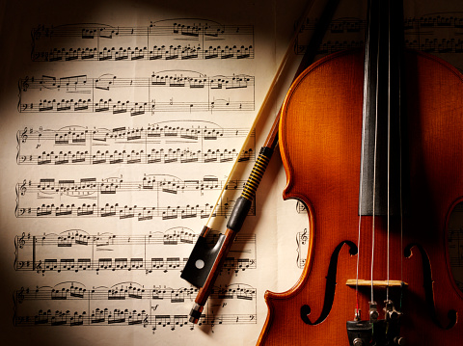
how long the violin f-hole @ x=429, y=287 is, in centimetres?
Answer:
7.4
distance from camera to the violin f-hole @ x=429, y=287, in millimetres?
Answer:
443
